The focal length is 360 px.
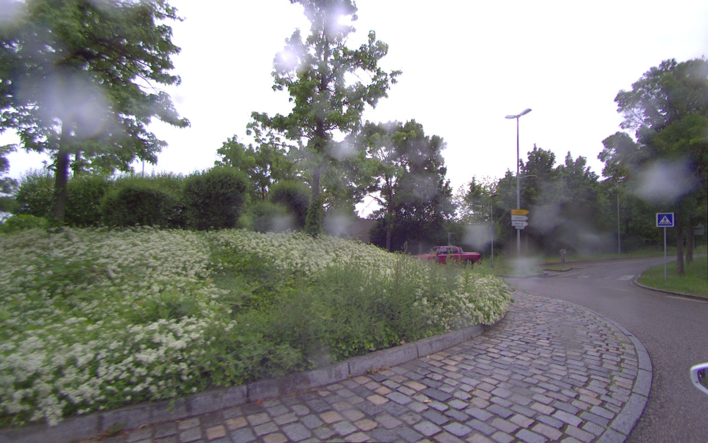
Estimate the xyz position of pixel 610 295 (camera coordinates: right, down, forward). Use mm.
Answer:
(7932, 2129, 11365)

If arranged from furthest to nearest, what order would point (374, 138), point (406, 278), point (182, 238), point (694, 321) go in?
point (374, 138) > point (694, 321) > point (182, 238) > point (406, 278)

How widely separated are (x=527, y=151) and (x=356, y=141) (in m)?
33.1

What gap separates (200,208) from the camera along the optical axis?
32.7 ft

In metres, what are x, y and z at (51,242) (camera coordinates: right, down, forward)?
(-4.74, 0.27, 5.64)

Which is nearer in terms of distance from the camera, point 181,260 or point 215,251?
point 181,260

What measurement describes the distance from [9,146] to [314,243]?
8.54 m

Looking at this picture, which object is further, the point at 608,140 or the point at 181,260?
the point at 608,140

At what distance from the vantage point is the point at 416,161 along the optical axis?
1091 inches

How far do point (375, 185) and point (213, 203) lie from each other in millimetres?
23383

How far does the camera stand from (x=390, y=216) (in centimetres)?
3008

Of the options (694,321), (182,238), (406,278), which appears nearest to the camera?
(406,278)

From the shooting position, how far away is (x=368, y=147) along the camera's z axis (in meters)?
10.5

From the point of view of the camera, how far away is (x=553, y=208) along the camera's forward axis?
3670 centimetres

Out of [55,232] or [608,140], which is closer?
[55,232]

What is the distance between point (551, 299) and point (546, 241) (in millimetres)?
49366

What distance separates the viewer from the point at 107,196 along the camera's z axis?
8.60m

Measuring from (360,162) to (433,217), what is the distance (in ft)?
91.8

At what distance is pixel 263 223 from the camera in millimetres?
9595

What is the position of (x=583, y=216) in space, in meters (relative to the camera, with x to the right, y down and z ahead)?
(24.77, -0.84, 39.75)

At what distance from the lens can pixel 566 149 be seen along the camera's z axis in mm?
42434

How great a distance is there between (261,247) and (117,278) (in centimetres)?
280

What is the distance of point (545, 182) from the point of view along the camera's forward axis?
118ft
